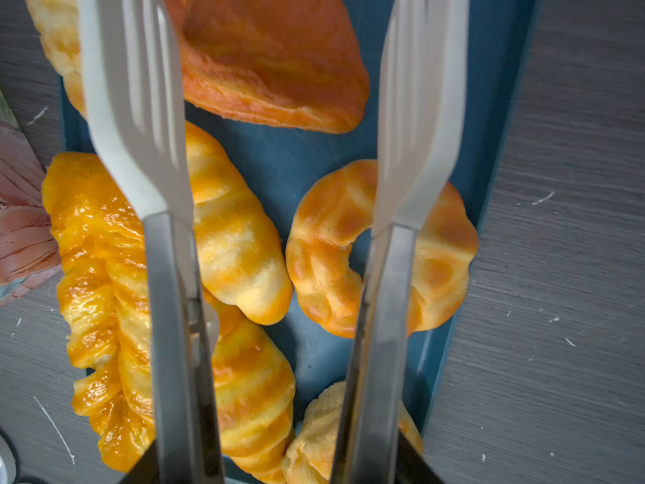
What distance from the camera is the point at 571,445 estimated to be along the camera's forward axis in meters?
0.21

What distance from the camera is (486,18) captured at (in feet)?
0.51

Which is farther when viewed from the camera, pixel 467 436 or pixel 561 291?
pixel 467 436

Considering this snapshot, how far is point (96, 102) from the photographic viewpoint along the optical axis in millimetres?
50

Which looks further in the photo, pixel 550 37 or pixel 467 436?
pixel 467 436

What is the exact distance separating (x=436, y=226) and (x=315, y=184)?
0.221 ft

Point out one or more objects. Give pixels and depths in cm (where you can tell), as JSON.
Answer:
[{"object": "flat darker pastry", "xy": [271, 63], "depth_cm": 12.6}, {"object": "croissant", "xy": [230, 234], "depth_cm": 14.4}, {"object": "ring doughnut", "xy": [321, 251]}]

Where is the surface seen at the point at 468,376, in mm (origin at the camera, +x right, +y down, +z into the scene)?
(98, 87, 204)

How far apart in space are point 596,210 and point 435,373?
126mm

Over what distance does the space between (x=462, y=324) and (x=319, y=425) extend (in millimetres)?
113

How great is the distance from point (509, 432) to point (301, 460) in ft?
0.48

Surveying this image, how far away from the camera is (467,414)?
8.27 inches

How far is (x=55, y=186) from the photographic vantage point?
0.14 meters

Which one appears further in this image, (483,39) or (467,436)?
(467,436)

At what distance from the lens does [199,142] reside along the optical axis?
144mm

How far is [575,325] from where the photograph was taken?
195 millimetres

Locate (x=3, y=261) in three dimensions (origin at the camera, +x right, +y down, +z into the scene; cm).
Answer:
(-19.3, 1.1, 13.6)

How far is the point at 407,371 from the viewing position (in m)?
0.20
